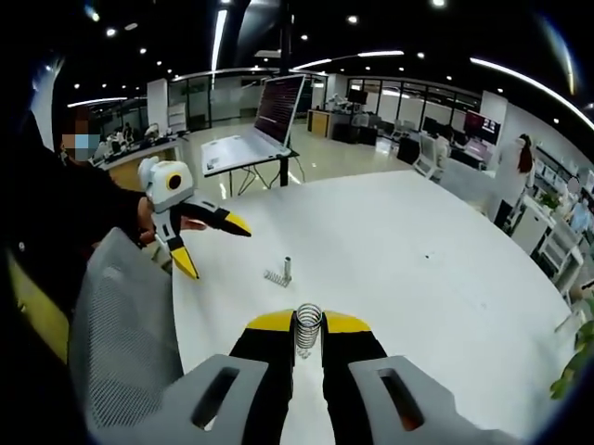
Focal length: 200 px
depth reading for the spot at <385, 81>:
15.0 feet
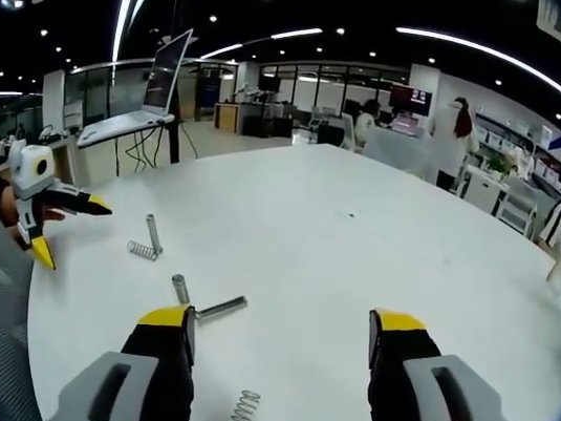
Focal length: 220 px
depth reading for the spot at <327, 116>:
16.7 feet
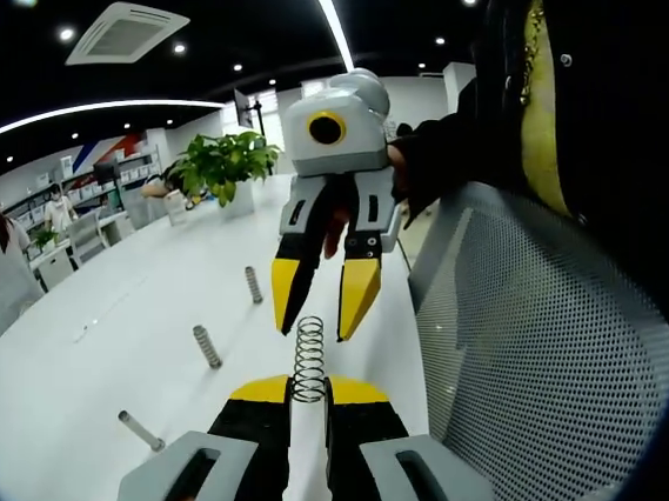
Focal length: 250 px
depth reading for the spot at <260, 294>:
1.2 feet
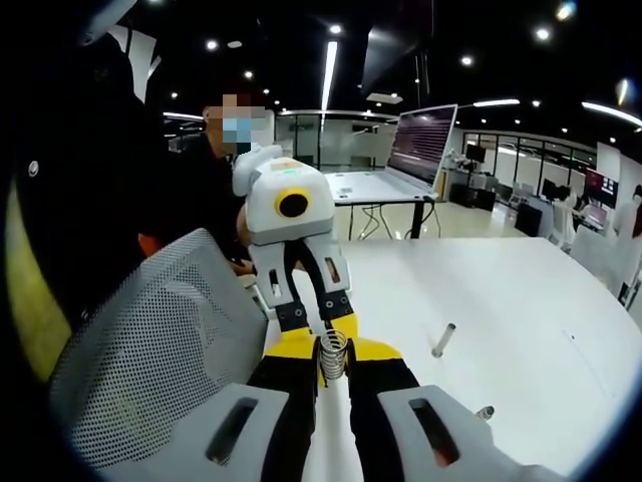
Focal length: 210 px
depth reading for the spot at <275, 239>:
0.6 feet
